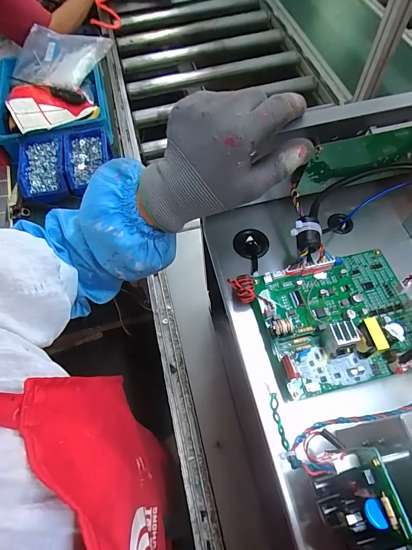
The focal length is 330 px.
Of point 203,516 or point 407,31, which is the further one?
point 407,31

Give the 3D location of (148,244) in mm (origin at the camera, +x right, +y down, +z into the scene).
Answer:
(-55, -28, 314)

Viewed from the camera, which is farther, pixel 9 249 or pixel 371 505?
pixel 9 249

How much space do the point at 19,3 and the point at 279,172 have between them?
1.301 metres

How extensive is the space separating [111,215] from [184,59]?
3.457 ft

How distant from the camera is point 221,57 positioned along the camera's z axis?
3.779 ft

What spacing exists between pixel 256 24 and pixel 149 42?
0.378 m

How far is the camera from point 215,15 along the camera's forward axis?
45.36 inches

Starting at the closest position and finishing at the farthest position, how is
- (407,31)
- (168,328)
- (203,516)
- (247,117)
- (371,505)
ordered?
(371,505), (247,117), (203,516), (168,328), (407,31)

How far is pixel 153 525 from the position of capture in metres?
0.278

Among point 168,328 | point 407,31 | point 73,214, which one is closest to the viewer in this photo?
point 73,214

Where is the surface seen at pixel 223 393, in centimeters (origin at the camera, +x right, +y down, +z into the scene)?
(3.2, 21.4, 59.8)

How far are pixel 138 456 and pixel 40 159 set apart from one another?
0.758m

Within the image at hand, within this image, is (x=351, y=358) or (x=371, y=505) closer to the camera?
(x=371, y=505)

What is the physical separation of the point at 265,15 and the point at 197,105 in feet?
3.969

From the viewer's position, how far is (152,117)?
0.979m

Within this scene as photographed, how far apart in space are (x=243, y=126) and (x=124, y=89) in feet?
3.264

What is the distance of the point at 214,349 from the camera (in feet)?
2.087

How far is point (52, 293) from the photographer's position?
286 mm

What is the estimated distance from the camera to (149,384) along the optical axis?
118.5cm

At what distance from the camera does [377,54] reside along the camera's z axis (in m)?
0.770

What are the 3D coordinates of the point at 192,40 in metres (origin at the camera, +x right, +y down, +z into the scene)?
(-0.046, -0.788, 1.116)

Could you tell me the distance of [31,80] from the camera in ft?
3.108
